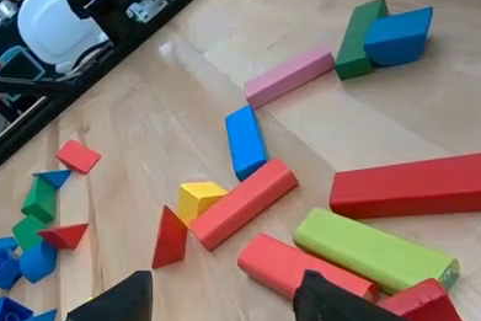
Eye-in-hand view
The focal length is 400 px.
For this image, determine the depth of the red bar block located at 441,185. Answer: 193 millimetres
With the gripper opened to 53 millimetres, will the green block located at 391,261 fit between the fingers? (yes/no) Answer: yes
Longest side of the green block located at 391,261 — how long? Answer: 77 millimetres
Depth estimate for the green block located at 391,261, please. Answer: 185 millimetres
